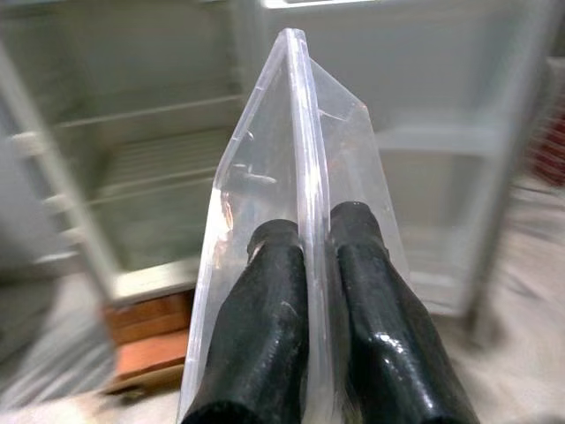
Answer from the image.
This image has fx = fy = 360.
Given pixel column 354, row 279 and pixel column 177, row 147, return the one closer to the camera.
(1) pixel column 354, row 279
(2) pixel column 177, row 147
1
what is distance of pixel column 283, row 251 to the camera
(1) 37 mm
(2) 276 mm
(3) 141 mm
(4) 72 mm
4
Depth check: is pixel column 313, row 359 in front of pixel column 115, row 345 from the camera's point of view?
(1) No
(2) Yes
2
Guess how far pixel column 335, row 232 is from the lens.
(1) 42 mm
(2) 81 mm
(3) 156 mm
2
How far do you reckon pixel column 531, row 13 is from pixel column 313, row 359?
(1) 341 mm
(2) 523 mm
2
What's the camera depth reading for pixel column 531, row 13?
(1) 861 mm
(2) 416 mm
2
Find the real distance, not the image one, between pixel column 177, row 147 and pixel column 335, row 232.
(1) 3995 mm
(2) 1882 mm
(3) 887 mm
3
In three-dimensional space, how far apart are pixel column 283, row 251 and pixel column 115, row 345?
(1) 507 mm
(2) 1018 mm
2
